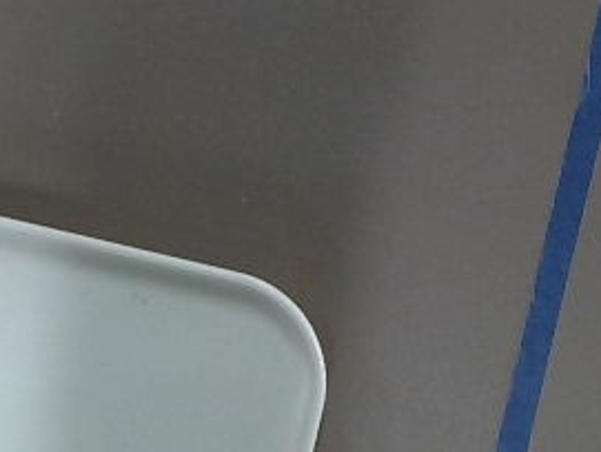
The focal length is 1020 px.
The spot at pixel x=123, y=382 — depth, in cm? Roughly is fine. About 34 cm from the camera.
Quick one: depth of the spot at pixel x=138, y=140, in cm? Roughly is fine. Approximately 33 cm.
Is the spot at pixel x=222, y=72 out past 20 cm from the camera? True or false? True.
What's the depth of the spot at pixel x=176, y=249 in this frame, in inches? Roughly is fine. 13 in.
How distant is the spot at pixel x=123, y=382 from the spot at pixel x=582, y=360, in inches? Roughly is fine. roughly 6 in
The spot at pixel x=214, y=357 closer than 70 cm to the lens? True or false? True.
